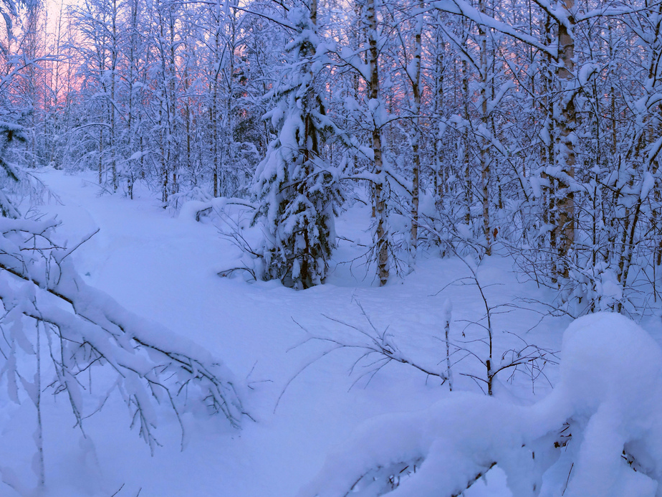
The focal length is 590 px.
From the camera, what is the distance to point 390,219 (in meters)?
11.9

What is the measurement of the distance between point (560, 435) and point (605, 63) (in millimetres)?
5033

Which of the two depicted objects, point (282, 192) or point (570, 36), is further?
point (282, 192)

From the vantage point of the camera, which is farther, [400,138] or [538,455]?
[400,138]

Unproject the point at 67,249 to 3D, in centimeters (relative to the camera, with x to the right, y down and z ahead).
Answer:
(-148, 1, 310)

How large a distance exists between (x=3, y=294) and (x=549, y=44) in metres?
6.32

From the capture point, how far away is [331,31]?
12119mm

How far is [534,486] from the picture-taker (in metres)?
1.65

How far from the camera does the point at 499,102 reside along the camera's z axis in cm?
941

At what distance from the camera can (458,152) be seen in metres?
13.9

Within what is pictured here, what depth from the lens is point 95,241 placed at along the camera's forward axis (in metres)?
11.6

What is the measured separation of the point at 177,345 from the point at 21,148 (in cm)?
923

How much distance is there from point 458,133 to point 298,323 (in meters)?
6.11

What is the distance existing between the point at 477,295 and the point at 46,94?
24353mm

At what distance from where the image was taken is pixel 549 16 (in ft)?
22.0

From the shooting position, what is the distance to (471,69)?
1296 centimetres

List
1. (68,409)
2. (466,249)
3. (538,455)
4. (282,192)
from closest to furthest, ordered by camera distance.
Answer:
1. (538,455)
2. (68,409)
3. (282,192)
4. (466,249)

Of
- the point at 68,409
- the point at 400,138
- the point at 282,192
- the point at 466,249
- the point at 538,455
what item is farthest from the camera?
the point at 400,138

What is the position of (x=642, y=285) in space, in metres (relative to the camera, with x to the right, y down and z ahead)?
(3.23, 0.37, 7.57)

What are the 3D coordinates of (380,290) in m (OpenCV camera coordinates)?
(0.53, 0.50, 7.91)

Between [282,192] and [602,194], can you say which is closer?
[602,194]

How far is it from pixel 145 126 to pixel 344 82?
11.2 m

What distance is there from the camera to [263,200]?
8.41 m
